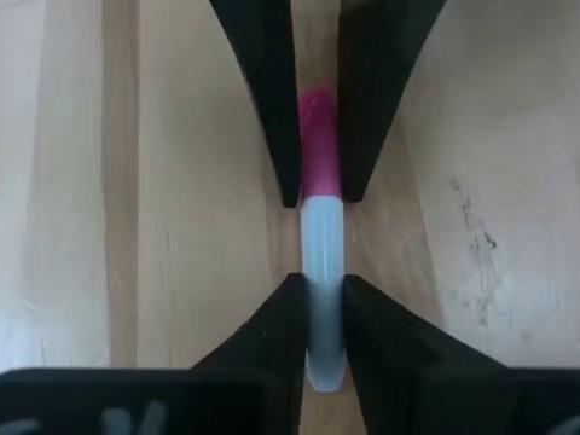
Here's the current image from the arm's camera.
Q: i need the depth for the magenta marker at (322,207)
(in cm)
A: 10.8
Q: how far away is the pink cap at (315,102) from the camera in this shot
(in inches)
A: 4.9
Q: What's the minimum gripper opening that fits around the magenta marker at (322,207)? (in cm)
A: 1.1
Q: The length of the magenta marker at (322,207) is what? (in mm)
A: 90
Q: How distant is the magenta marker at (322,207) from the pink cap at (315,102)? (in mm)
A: 38
